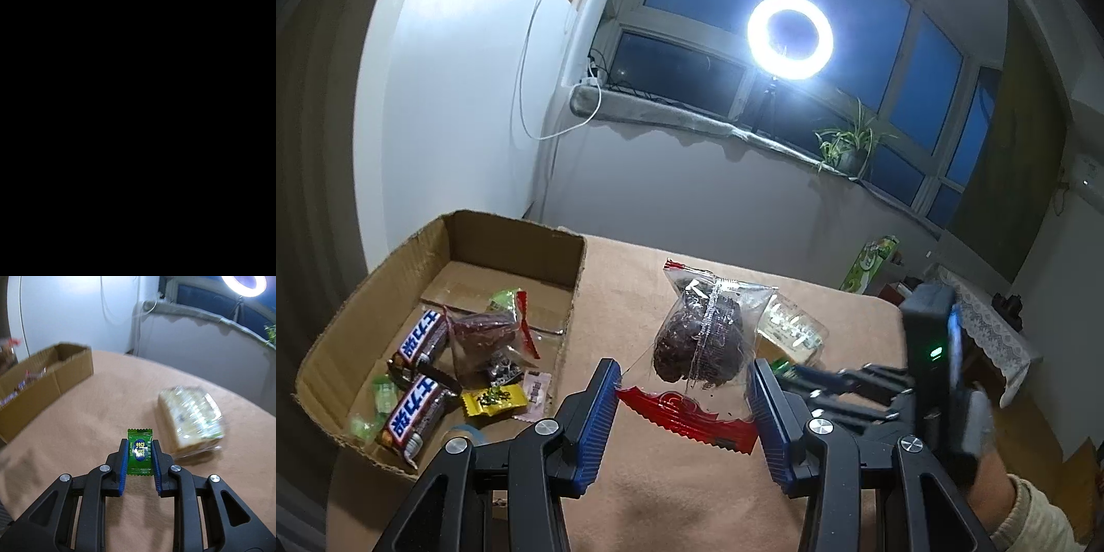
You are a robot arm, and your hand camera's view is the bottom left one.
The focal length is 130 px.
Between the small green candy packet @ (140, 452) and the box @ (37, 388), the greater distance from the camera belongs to the box.
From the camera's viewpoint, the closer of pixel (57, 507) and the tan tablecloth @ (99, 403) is pixel (57, 507).
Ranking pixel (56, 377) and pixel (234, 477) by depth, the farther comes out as pixel (56, 377).
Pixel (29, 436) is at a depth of 6 inches.
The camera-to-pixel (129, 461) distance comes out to 4 inches.
